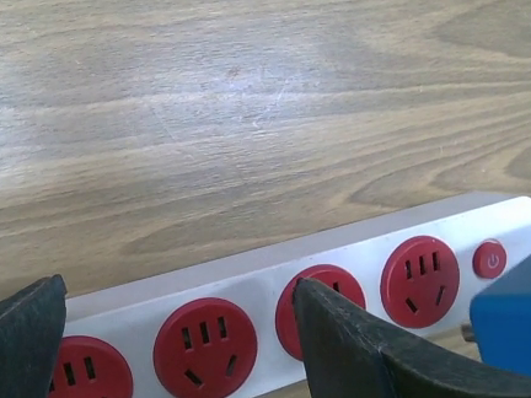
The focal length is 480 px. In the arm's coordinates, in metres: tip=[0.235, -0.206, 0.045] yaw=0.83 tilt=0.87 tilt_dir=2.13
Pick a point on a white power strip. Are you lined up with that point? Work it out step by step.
White power strip: at (124, 315)
Spot straight below the gripper: (164, 278)
Offset right in the picture ≈ -0.015 m
Offset up in the picture ≈ -0.009 m
Picture right, in the arm's axes = (cos(yaw), sin(yaw)) = (cos(0.83), sin(0.83)) = (0.675, 0.738)
Picture up, in the arm's axes = (-sin(yaw), cos(yaw)) = (-0.738, 0.675)
Move = offset right * picture right + offset up * picture up = -0.015 * (0.675, 0.738) + (-0.009) * (-0.738, 0.675) = (-0.003, -0.017) m
Target = tip + move = (0.235, -0.206) + (-0.003, -0.017) = (0.232, -0.223) m
Length of the move = sqrt((-0.003)^2 + (-0.017)^2) = 0.017 m
Lined up (within 0.02 m)? 0.017 < 0.02, so yes
